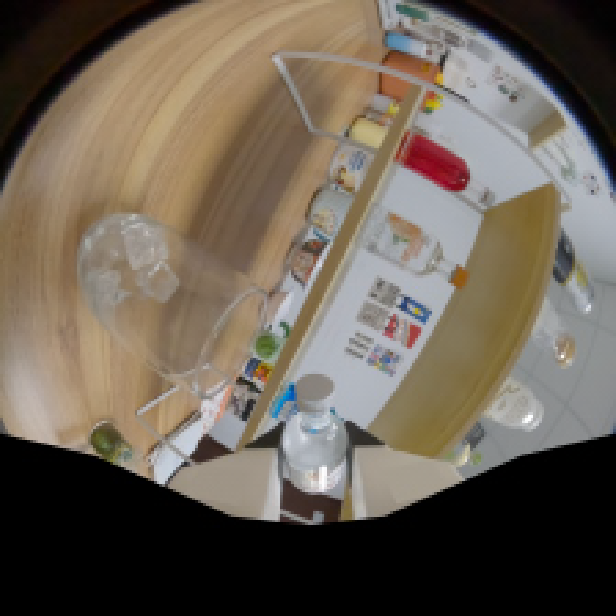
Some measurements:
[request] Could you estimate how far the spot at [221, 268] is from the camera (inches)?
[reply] ~4.0 in.
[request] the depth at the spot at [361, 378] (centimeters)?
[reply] ~208.0 cm.
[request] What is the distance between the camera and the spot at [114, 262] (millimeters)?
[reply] ~84 mm.
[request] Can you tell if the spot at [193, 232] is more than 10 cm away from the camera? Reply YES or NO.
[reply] YES.
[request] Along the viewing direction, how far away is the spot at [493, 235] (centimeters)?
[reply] ~23.8 cm.
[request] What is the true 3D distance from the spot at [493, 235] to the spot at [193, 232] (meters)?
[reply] ~0.373 m.
